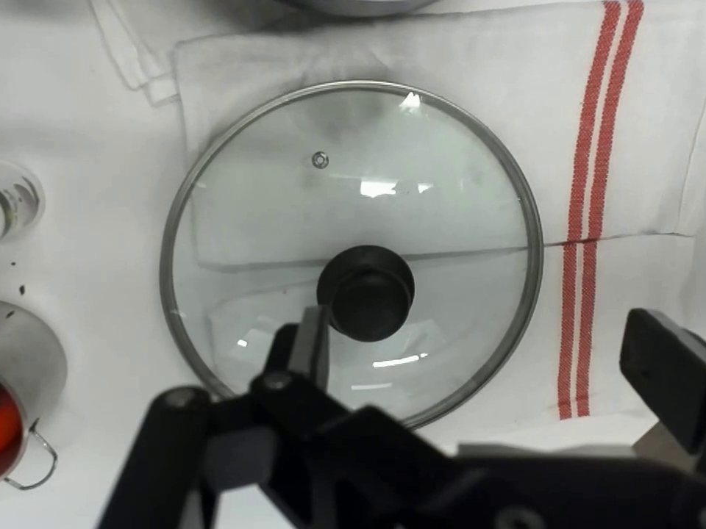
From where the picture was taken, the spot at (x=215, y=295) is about 354 mm away.
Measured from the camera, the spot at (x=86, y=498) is 387 mm away.
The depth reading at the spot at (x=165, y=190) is 334 mm.
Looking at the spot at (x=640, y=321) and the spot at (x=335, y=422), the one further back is the spot at (x=640, y=321).
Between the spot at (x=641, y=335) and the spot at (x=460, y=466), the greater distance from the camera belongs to the spot at (x=641, y=335).
